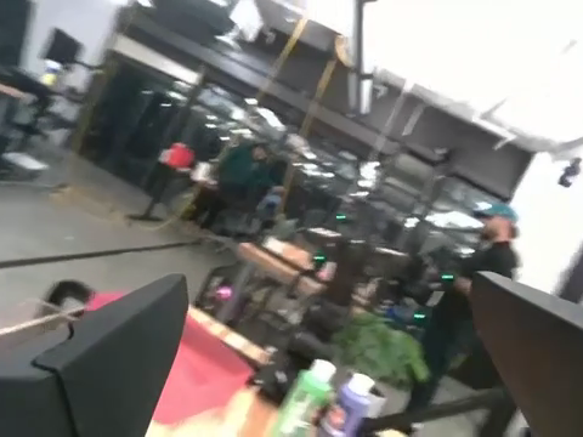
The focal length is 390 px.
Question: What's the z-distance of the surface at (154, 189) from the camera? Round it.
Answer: 4.6 m

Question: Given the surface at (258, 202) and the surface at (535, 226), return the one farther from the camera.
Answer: The surface at (258, 202)

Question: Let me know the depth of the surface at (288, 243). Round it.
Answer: 2.3 m

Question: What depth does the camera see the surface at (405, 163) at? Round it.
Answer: 3.9 m

